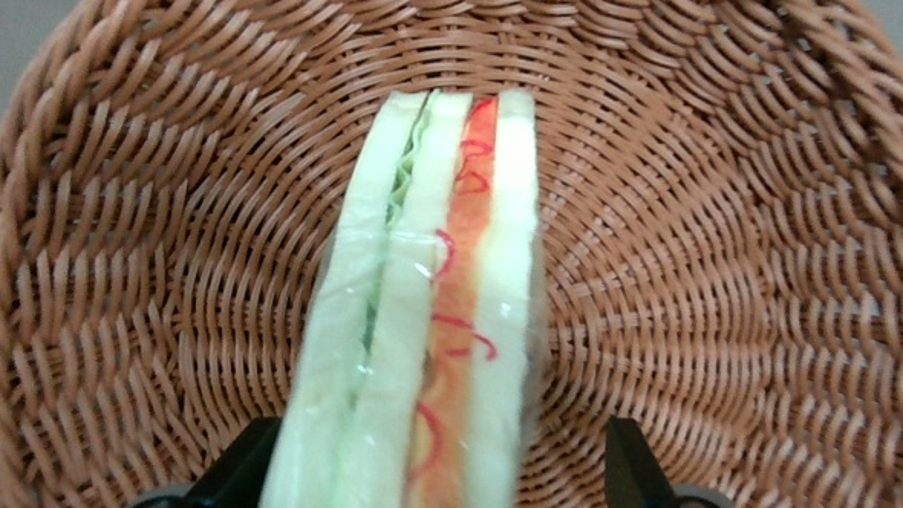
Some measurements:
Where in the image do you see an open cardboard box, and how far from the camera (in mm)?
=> I can't see the open cardboard box here.
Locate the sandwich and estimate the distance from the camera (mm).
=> (444, 326), 131 mm
